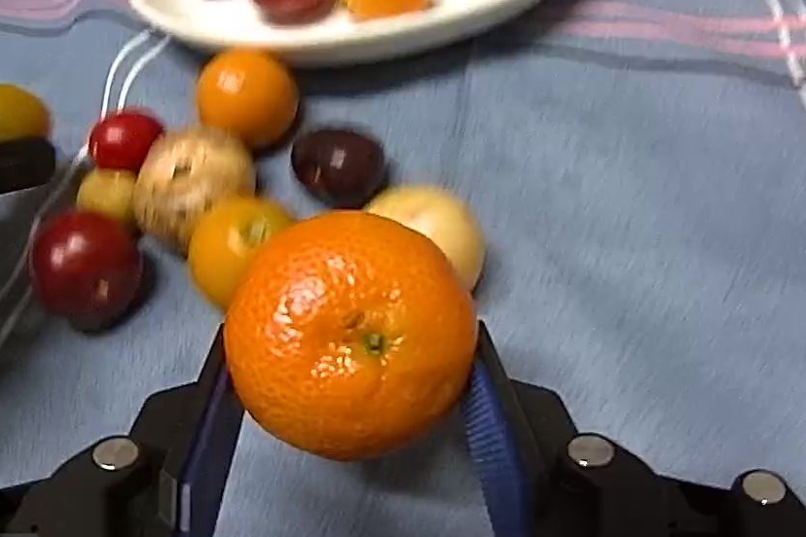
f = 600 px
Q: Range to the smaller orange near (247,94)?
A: ~21.2 centimetres
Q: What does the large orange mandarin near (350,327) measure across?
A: ~4.2 centimetres
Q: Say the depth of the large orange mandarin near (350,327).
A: ~9.2 centimetres
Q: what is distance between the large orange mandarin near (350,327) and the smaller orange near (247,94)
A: ~13.8 centimetres
